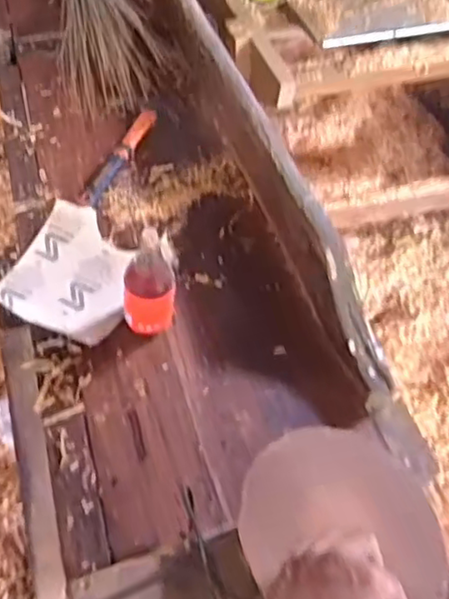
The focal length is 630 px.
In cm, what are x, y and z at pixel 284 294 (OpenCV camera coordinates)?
(8.5, -1.4, 97.8)

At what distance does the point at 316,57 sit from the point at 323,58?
0.74 inches

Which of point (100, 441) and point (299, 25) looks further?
point (299, 25)

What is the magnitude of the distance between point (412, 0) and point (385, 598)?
4.715ft

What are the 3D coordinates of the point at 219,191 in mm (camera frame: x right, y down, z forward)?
(-8, -190, 1095)

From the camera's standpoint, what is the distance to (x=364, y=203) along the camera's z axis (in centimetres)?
180.8

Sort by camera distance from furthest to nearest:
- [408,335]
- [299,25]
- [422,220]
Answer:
[422,220]
[408,335]
[299,25]

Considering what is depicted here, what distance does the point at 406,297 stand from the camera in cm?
195.2

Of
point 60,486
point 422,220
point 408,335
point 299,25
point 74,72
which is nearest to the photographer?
point 60,486

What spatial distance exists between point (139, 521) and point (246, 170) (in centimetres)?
59.1

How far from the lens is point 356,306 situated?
2.925 feet

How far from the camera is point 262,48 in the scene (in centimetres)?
137.9

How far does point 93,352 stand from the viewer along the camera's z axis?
2.906ft

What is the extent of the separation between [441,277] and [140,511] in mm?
1438

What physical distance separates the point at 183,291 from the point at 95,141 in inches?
14.71

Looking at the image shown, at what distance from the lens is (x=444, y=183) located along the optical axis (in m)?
1.918

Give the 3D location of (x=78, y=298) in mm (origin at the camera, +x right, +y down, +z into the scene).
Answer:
(-215, -2, 924)

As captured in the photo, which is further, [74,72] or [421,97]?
[421,97]

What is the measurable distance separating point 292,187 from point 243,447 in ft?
1.214

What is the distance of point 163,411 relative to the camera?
0.852 metres

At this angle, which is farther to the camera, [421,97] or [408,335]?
[421,97]

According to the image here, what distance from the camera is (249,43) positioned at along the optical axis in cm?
138.9

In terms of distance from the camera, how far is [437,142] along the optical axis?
240.4 cm
